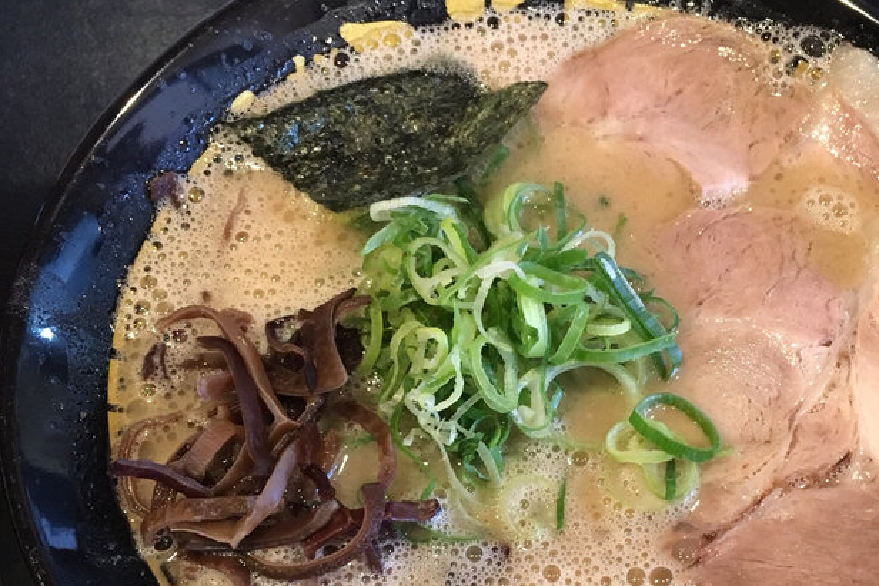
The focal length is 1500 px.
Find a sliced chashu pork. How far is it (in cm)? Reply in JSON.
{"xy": [754, 350], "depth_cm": 29.4}
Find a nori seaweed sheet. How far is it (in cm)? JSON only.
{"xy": [384, 136], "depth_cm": 30.9}
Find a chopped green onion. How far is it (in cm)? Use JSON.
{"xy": [668, 435], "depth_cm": 28.0}
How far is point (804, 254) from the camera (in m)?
0.302
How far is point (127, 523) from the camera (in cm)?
27.7
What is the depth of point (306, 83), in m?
0.310
